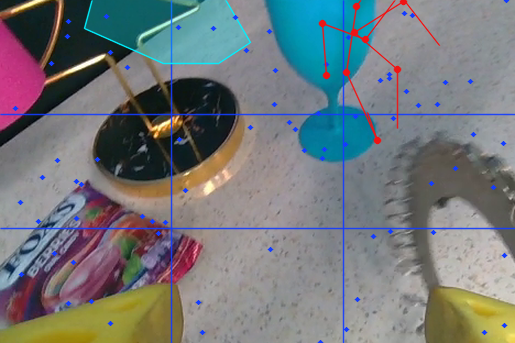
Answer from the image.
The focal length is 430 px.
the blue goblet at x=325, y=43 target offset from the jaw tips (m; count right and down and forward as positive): (+0.01, +0.00, +0.23)
